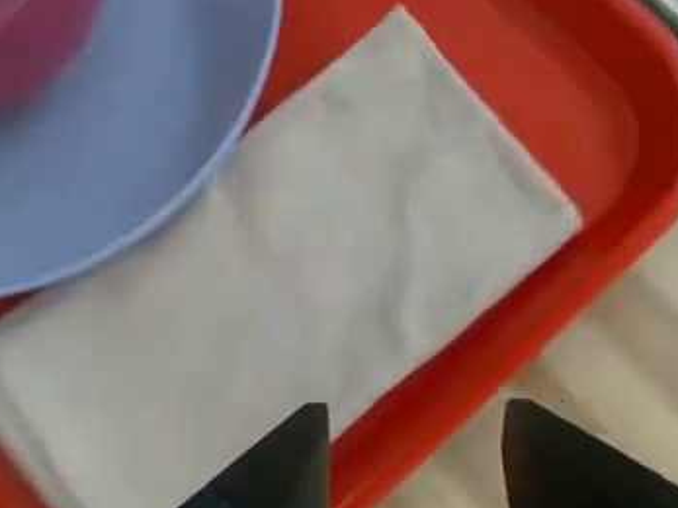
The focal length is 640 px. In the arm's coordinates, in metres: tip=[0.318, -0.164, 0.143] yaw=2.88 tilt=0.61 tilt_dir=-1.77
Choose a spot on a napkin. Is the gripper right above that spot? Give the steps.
Napkin: pixel (303, 276)
Going straight down, the gripper lands at: (396, 455)
Gap right in the picture: about -0.036 m
Gap up in the picture: about 0.072 m
Picture right, in the arm's axes = (cos(yaw), sin(yaw)) = (cos(2.88), sin(2.88)) = (-0.966, 0.259)
Picture up, in the arm's axes = (-sin(yaw), cos(yaw)) = (-0.259, -0.966)
Move = gap right * picture right + gap up * picture up = -0.036 * (-0.966, 0.259) + 0.072 * (-0.259, -0.966) = (0.016, -0.079) m
Target = tip + move = (0.318, -0.164) + (0.016, -0.079) = (0.334, -0.243) m
Length of the move = sqrt(0.016^2 + (-0.079)^2) = 0.081 m
Lined up (within 0.02 m)? 0.081 >= 0.02, so no
